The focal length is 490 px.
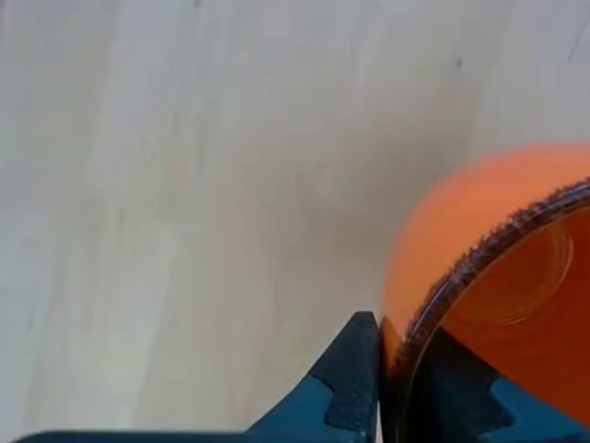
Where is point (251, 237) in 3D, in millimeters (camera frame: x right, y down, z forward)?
(-18, 7, 207)

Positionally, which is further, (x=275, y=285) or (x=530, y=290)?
(x=275, y=285)

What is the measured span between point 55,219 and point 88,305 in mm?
40

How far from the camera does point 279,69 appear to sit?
7.83 inches

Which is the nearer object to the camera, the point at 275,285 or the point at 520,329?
the point at 520,329

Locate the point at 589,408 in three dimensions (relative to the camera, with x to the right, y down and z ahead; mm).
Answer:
(80, 51, 124)

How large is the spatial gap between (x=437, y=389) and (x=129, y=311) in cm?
17.6

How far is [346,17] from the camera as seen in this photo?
0.193m

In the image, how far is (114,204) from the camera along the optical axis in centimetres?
21.5

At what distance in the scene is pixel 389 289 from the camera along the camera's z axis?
0.188 metres

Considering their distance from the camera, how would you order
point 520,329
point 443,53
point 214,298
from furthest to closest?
point 214,298 → point 443,53 → point 520,329

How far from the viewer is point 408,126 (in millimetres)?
193

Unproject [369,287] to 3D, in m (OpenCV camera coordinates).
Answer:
(0.031, 0.027, 0.201)

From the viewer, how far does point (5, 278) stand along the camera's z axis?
226mm

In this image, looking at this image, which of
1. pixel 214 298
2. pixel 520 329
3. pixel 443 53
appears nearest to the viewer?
pixel 520 329

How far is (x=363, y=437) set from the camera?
5.5cm

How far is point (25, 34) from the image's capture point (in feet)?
0.702

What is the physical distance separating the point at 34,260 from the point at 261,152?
0.111 m

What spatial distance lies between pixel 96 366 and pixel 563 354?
0.190m

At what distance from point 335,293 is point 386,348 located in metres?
0.117

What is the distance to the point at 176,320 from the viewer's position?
0.215 meters

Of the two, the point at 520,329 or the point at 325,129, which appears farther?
the point at 325,129

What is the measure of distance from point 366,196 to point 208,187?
0.214 feet
